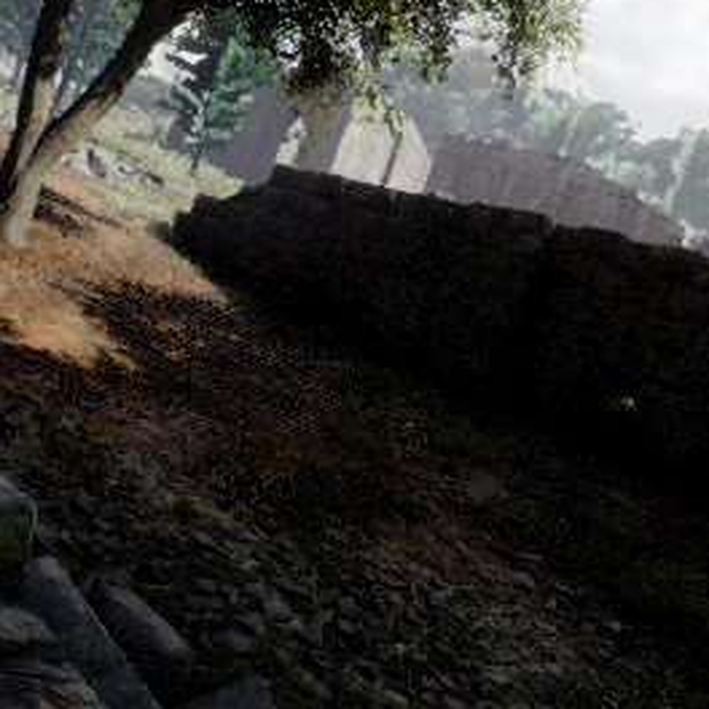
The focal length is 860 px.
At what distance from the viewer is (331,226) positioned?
15.8m

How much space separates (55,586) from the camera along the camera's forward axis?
11.4 ft

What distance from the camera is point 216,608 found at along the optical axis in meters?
4.72

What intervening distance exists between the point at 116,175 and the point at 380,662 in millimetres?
19380

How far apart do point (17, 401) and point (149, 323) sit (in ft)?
12.9

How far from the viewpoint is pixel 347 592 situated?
216 inches

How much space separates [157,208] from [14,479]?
1548 centimetres

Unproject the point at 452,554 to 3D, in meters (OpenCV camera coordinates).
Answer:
(0.76, 1.60, 6.89)

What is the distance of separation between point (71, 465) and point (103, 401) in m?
1.41

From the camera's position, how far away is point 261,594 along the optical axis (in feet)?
16.8

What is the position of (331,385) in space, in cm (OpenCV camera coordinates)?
(-32, 40, 1082)

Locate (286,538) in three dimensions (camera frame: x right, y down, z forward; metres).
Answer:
(-0.50, 1.31, 6.03)

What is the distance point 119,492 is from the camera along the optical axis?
5648 mm

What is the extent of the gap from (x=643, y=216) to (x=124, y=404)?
29282mm

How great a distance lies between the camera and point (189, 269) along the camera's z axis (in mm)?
14823

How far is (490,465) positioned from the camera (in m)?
9.86

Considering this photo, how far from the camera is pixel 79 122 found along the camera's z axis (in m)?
10.7
